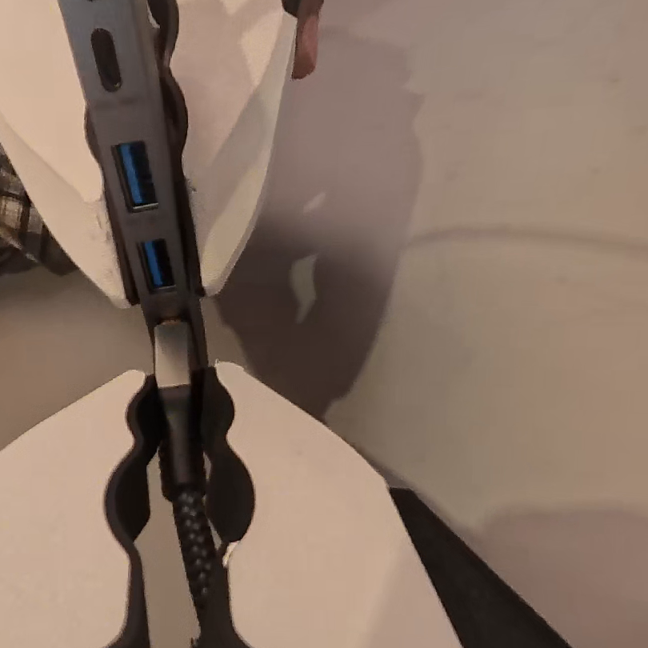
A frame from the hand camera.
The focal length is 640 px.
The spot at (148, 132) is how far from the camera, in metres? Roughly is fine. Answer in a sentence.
The spot at (148, 132) has a depth from the camera of 0.10 metres.
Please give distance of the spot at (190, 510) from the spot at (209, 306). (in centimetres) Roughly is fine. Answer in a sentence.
The distance from the spot at (190, 510) to the spot at (209, 306) is 17 centimetres.
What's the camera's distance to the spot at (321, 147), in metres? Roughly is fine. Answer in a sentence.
The depth of the spot at (321, 147) is 0.30 metres.
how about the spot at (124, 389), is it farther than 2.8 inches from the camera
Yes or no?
Yes.
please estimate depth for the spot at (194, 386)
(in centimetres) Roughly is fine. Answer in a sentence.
Seen from the camera, the spot at (194, 386) lies at a depth of 12 centimetres.
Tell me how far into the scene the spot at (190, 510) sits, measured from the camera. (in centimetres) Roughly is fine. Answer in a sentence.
The camera sees the spot at (190, 510) at a depth of 11 centimetres.
